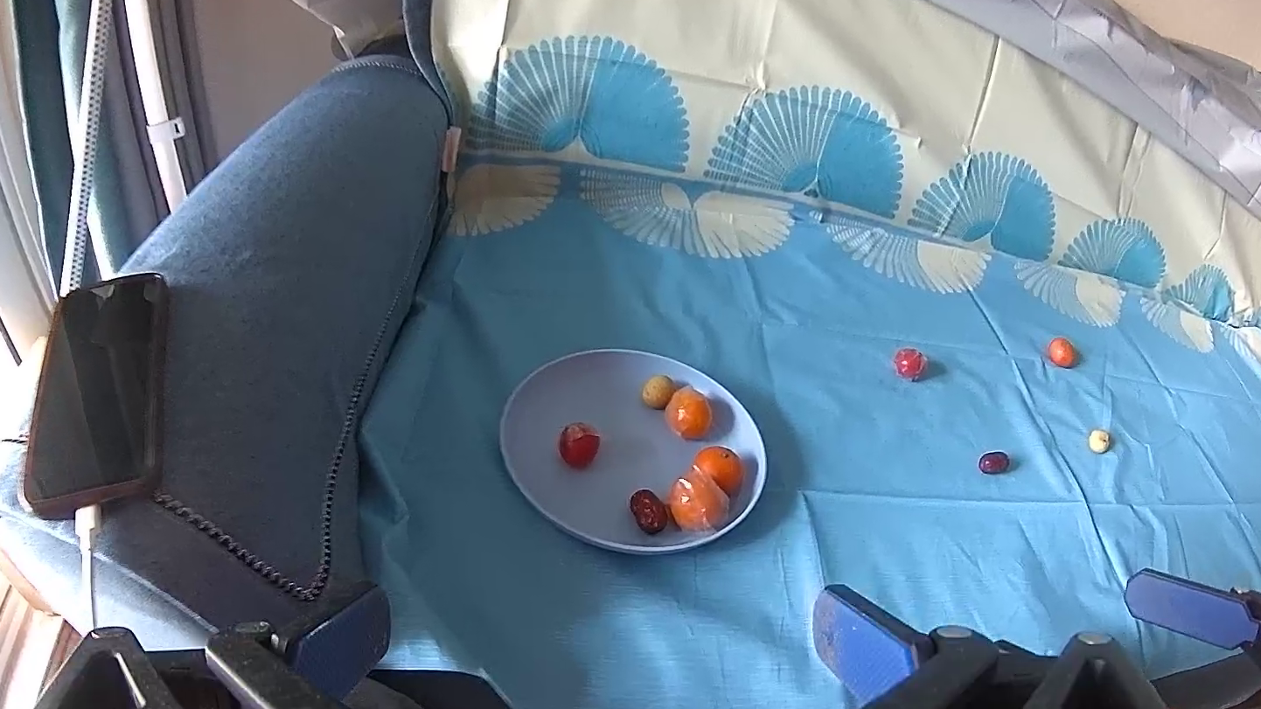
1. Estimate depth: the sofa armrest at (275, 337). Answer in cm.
~35.5 cm
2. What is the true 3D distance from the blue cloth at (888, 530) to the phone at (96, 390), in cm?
~53.5 cm
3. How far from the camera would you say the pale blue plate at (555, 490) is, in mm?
~456 mm
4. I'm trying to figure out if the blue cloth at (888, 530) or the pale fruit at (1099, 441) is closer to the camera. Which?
The blue cloth
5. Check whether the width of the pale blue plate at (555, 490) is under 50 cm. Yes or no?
Yes
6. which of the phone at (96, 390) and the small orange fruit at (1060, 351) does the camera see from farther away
The small orange fruit
